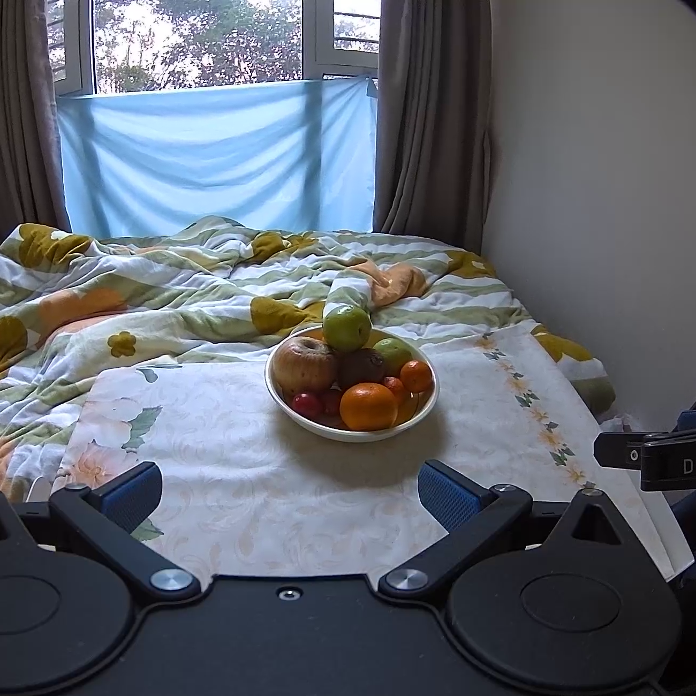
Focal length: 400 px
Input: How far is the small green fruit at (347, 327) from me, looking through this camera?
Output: 41.7 centimetres
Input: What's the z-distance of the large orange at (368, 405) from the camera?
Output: 37.7 centimetres
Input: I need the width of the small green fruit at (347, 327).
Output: 5.3 centimetres
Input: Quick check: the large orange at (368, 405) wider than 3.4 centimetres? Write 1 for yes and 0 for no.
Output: 1
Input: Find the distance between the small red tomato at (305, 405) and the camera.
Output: 39.7 centimetres
